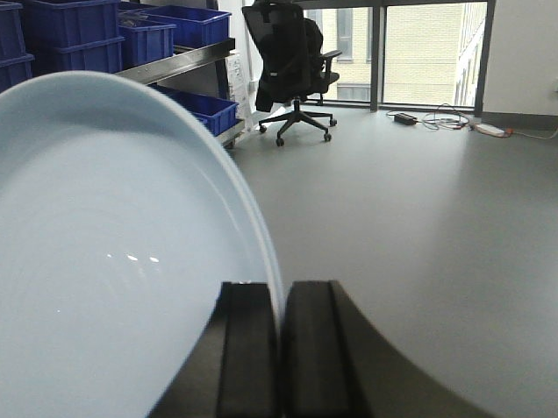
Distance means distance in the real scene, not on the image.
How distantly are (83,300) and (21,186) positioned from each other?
0.167 ft

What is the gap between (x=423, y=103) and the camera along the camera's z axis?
3761 mm

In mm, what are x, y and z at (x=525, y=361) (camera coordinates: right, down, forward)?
(746, 462, 1339)

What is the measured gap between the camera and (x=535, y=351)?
1.37 metres

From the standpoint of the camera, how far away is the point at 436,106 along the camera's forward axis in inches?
144.34

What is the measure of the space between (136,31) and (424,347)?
1832 millimetres

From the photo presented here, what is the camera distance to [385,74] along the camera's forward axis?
150.95 inches

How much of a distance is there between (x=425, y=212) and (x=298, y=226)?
64.0cm

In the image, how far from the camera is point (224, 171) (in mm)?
138

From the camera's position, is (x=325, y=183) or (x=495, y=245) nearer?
(x=495, y=245)

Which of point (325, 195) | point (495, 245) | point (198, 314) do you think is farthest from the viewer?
point (325, 195)

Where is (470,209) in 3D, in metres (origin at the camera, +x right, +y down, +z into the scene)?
(0.953, 0.003, 2.177)

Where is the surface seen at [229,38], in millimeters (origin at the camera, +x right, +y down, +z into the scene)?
(-333, -1136, 2854)

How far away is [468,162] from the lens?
269.8 cm

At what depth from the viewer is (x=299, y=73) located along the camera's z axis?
3118 millimetres

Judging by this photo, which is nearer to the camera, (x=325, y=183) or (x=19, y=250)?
(x=19, y=250)

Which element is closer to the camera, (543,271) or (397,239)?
(543,271)

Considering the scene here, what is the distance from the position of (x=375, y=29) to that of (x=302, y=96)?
36.98 inches

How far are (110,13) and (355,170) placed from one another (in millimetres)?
1616

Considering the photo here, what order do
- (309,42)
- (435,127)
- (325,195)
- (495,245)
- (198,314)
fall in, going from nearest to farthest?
(198,314)
(495,245)
(325,195)
(309,42)
(435,127)

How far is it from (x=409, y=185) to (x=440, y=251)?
2.243 feet

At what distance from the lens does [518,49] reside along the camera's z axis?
3.04 meters

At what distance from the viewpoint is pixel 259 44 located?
3.17 meters
